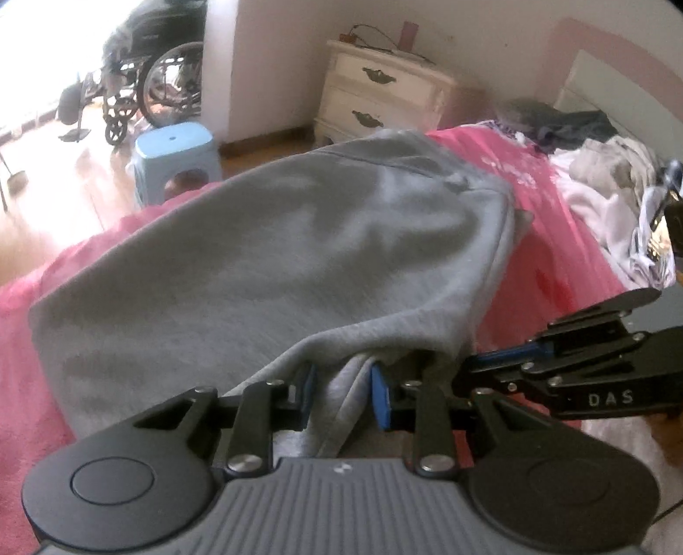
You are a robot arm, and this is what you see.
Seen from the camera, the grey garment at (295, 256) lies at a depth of 234 mm.
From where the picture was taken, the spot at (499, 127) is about 767 mm away.
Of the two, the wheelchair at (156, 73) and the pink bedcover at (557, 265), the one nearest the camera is the pink bedcover.
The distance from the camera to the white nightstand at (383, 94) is 1052 mm.
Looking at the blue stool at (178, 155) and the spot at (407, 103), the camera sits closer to the blue stool at (178, 155).
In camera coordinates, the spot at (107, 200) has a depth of 1022 mm.
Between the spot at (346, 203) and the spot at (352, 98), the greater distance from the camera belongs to the spot at (352, 98).
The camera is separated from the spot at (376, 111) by 1106 mm.
